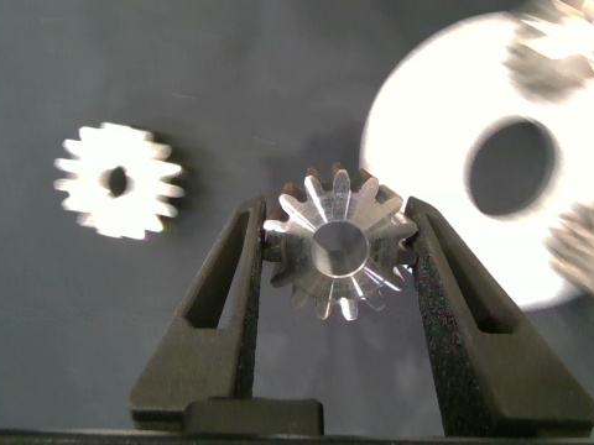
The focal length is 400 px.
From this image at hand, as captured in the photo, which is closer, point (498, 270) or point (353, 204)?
point (353, 204)

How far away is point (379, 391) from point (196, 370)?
0.175m

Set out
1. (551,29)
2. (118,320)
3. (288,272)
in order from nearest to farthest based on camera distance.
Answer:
1. (288,272)
2. (551,29)
3. (118,320)

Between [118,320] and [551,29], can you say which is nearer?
[551,29]

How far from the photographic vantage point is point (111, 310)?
212mm

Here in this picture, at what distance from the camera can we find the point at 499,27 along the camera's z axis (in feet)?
0.592

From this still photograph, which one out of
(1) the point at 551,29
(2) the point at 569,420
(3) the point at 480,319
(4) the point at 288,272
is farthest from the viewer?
(1) the point at 551,29

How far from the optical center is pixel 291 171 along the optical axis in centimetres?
19.9

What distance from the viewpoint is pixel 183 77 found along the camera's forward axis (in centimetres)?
19.3

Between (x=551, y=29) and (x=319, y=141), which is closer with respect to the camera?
(x=551, y=29)

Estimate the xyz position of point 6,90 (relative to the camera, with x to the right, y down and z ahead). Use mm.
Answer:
(-142, -65, 196)

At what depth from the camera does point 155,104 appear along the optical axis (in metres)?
0.195

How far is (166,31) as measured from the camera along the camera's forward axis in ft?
0.622

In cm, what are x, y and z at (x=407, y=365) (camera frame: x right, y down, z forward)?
(6.0, 7.7, 21.5)

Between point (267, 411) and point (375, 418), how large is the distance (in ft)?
0.607

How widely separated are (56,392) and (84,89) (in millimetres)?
164

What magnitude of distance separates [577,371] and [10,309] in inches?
12.09

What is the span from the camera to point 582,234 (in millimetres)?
184

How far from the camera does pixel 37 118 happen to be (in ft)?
0.648

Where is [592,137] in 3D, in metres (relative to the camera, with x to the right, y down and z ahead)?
(0.141, -0.041, 0.189)

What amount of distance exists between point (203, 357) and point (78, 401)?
0.650 feet

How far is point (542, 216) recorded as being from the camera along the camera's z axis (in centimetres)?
19.7

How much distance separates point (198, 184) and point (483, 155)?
141 mm
